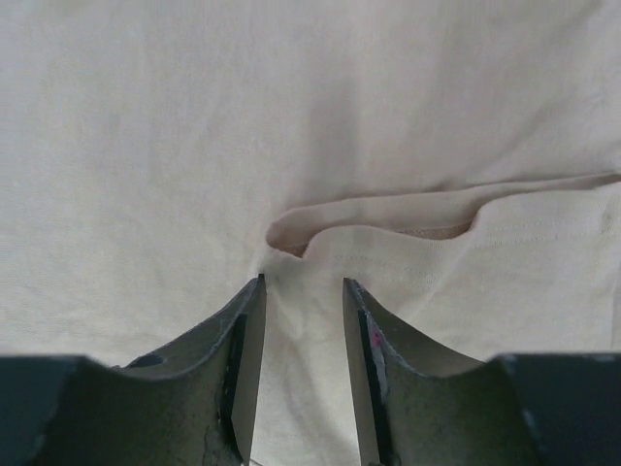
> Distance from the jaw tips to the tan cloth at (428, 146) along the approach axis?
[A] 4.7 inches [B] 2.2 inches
[B] 2.2 inches
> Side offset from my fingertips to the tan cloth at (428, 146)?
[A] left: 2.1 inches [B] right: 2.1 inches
[B] right: 2.1 inches
